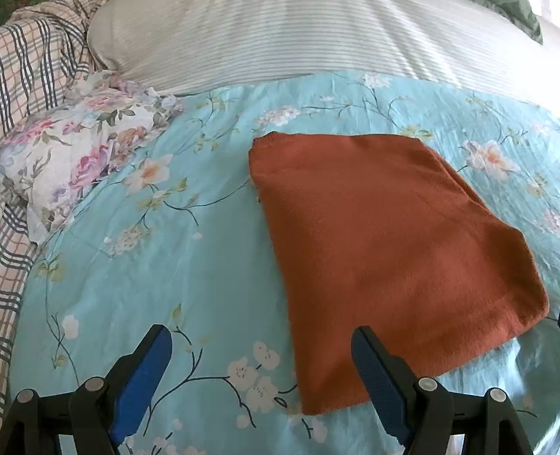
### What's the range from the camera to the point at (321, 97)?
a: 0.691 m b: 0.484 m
b

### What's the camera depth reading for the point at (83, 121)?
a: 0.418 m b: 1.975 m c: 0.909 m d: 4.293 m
a

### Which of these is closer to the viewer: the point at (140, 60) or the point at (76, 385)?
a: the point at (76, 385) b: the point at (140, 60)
a

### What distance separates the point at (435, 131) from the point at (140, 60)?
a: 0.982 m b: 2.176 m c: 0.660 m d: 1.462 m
c

